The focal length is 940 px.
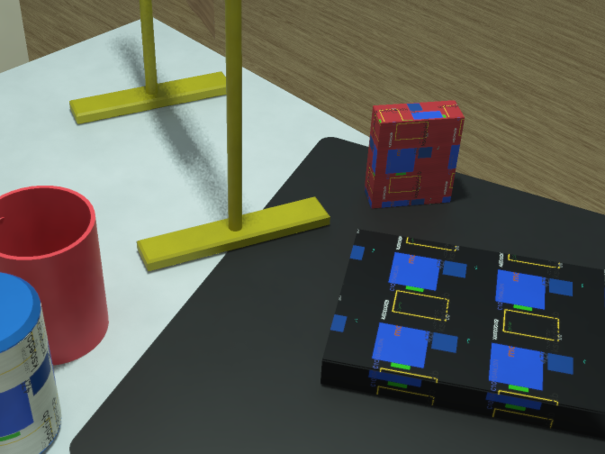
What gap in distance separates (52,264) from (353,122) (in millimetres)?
1911

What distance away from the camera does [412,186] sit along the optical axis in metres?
0.814

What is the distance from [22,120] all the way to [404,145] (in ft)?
1.248

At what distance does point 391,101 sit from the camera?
8.411 feet

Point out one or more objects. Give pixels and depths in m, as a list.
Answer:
- box (412, 153): 0.791 m
- book (488, 335): 0.674 m
- mug (54, 274): 0.619 m

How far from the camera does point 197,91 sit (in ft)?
3.089

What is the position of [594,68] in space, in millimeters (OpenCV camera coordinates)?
(845, -460, 2746)

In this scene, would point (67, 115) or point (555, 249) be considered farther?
point (67, 115)

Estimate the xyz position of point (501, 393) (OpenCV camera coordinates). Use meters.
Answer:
(0.133, 0.111, 0.633)

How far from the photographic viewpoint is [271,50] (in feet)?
9.043

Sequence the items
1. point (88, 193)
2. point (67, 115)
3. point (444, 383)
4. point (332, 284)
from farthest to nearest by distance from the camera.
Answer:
point (67, 115) > point (88, 193) > point (332, 284) > point (444, 383)

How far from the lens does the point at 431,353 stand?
0.658 metres

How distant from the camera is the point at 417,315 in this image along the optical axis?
68.7cm

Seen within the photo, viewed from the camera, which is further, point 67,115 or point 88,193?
point 67,115

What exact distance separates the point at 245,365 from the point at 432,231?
21.9 centimetres

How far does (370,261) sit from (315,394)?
124 mm

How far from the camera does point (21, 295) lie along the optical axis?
1.858ft

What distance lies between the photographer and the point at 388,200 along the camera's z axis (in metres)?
0.819
